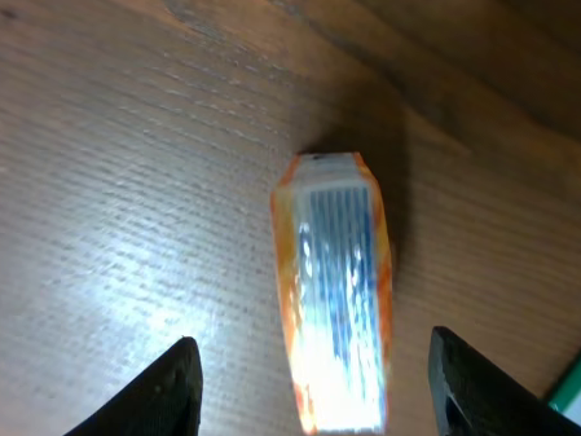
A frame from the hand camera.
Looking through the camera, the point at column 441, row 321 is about seventeen centimetres away.
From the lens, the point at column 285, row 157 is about fifteen centimetres away.
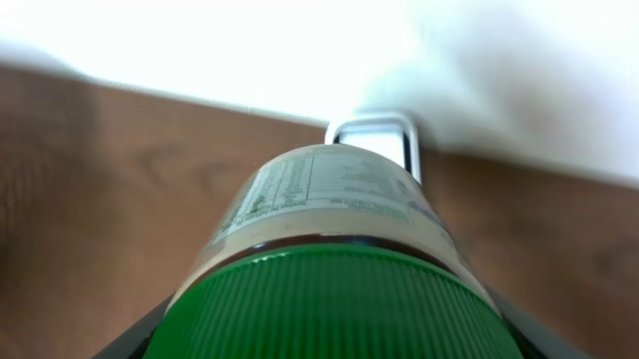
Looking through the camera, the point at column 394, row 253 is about seven centimetres away.
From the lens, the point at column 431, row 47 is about thirty-one centimetres away.
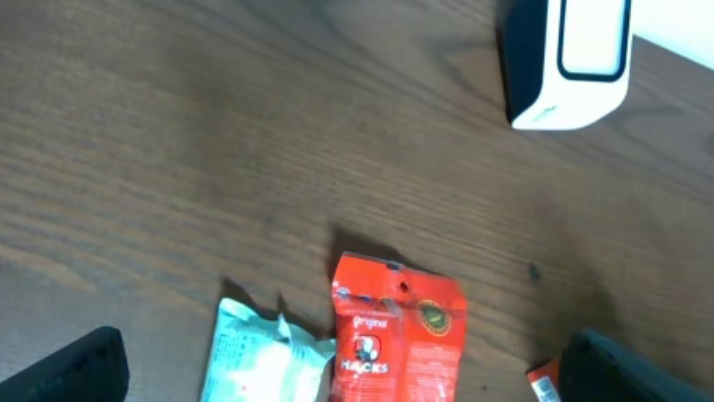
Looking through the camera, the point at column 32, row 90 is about thirty-two centimetres away.
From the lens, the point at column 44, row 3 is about thirty-three centimetres away.
